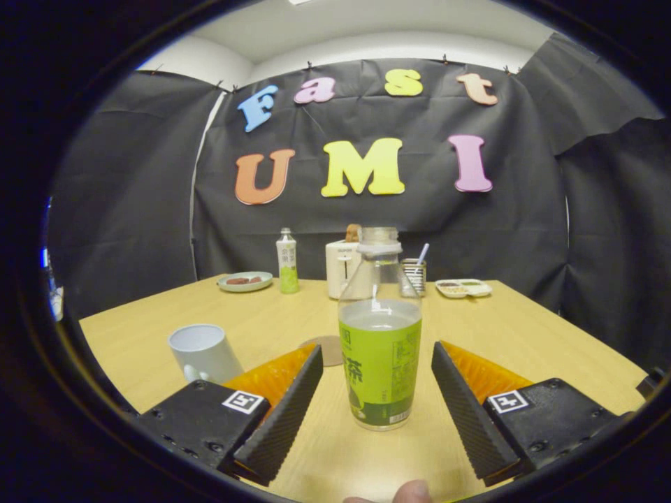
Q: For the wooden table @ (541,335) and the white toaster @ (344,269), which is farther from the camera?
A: white toaster
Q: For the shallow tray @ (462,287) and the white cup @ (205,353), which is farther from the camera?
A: shallow tray
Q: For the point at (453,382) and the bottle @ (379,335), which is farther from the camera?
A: bottle @ (379,335)
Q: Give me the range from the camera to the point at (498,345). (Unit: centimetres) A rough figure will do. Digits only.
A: 25
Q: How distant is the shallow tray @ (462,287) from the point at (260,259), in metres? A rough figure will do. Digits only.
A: 0.82
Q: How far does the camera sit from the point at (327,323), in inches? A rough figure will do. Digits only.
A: 17
